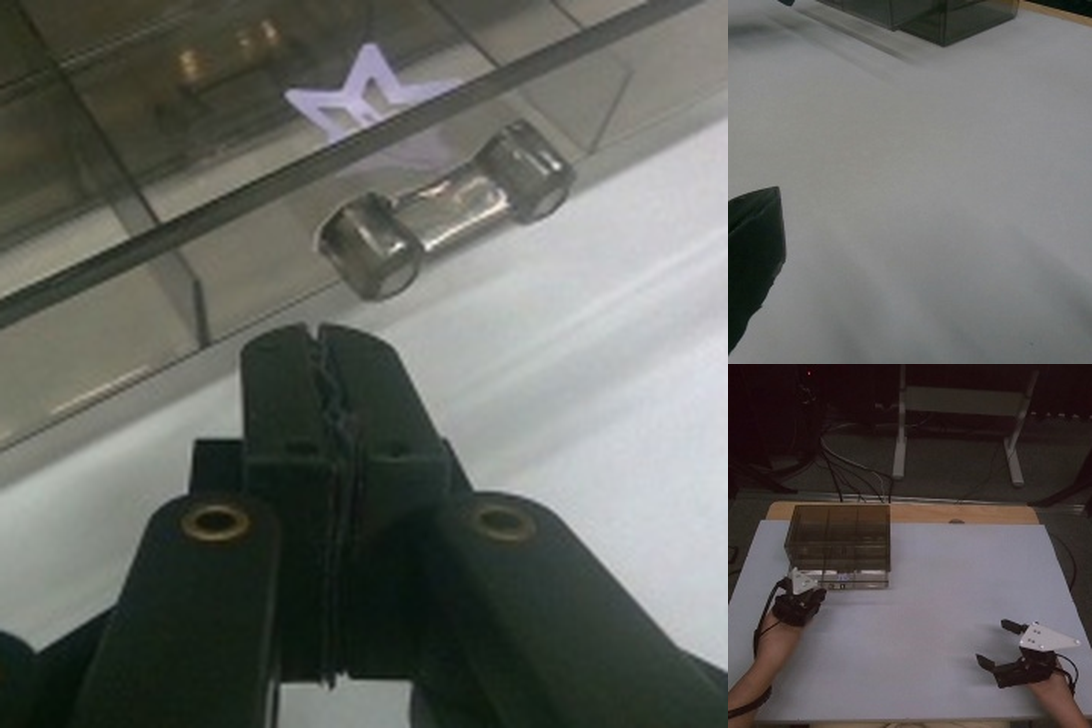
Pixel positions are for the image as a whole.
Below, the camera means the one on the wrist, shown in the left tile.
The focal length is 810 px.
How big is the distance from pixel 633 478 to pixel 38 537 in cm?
10.2

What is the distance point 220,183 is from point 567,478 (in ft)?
0.31

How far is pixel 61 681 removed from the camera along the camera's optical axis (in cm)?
5.8

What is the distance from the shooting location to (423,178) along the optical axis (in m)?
0.11

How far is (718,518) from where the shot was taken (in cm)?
14.2

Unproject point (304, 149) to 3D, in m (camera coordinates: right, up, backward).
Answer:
(-0.014, 0.048, -0.179)

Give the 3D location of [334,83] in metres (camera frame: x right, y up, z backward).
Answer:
(-0.007, 0.062, -0.179)

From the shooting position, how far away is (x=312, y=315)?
157 mm

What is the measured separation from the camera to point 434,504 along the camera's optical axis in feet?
0.26

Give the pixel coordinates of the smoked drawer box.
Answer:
[12, 167]

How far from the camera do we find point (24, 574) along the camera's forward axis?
12.8 centimetres

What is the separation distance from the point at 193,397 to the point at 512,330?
0.202 ft

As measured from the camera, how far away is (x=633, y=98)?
0.426 feet

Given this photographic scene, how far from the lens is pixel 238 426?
0.14 m

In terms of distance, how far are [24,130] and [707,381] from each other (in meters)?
0.13

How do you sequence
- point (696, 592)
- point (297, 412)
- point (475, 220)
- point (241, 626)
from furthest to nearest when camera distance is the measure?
1. point (696, 592)
2. point (475, 220)
3. point (297, 412)
4. point (241, 626)

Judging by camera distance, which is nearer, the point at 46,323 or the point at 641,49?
the point at 46,323

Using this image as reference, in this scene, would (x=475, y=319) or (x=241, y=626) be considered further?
(x=475, y=319)
